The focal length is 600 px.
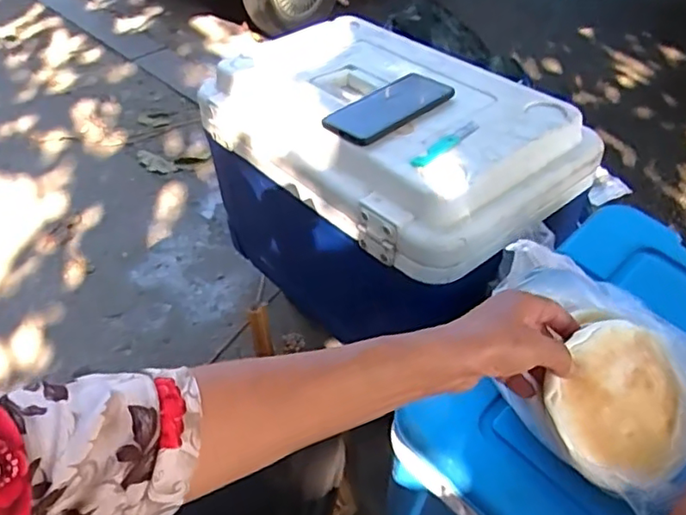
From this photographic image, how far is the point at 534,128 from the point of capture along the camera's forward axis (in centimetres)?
65.6

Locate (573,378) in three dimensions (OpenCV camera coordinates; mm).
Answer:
(166, 87, 430)

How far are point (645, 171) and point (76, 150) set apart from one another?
1.475m

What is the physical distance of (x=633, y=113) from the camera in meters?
1.679

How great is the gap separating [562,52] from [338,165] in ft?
5.210

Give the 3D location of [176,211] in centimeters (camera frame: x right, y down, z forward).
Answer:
(-38.4, -10.6, 137.8)

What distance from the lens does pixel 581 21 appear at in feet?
6.227

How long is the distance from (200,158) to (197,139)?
8.2cm

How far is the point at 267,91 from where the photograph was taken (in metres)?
0.787

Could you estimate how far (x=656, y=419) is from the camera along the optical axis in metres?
0.435

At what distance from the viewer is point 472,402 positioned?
1.596 feet

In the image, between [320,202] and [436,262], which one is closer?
[436,262]

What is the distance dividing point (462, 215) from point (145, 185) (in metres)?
1.073

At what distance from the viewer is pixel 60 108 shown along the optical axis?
1680mm

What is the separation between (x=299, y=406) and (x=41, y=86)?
1.756 metres

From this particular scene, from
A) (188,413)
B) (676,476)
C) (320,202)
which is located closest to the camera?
(188,413)

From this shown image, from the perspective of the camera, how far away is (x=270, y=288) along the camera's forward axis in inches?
47.82

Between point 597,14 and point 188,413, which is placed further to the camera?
point 597,14

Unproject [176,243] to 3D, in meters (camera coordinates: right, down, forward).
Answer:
(-0.362, -0.031, 1.299)

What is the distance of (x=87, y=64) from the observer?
186.3cm

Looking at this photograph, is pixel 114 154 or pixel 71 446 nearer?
pixel 71 446

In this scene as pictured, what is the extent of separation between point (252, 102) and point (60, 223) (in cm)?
76.0

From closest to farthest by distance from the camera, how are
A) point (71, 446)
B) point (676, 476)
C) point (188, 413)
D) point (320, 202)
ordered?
1. point (71, 446)
2. point (188, 413)
3. point (676, 476)
4. point (320, 202)
